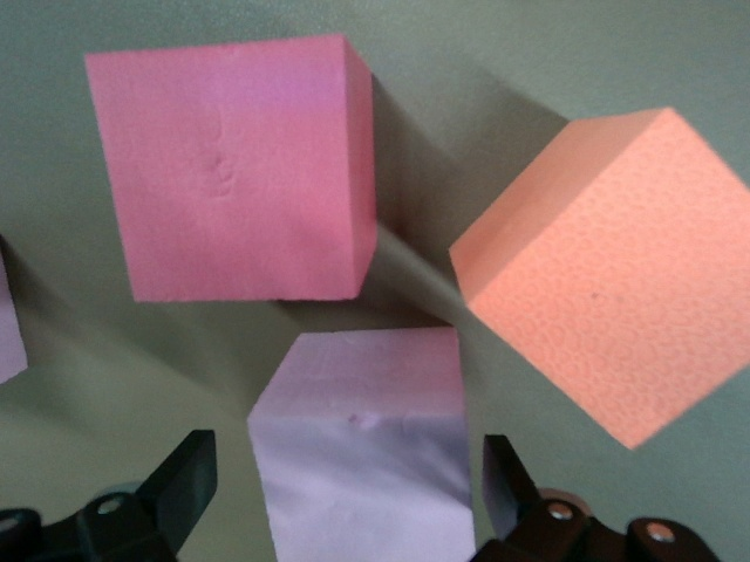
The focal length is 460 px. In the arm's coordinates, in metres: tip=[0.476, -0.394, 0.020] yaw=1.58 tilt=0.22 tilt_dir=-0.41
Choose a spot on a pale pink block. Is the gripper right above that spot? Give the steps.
Pale pink block: at (605, 266)
Going straight down, the gripper lands at: (350, 457)
Offset right in the image ≈ 0.067 m
Offset up in the image ≈ 0.080 m
Image right, in the arm's axes = (cos(yaw), sin(yaw)) = (cos(1.58), sin(1.58)) = (-0.009, 1.000)
Image up, in the arm's axes = (-sin(yaw), cos(yaw)) = (-1.000, -0.009)
Move = offset right * image right + offset up * image up = 0.067 * (-0.009, 1.000) + 0.080 * (-1.000, -0.009) = (-0.081, 0.066) m
Target = tip + move = (0.476, -0.394) + (-0.081, 0.066) = (0.395, -0.328) m
Distance to move = sqrt((-0.081)^2 + 0.066^2) = 0.104 m
Lined up (within 0.02 m)? 0.104 >= 0.02, so no
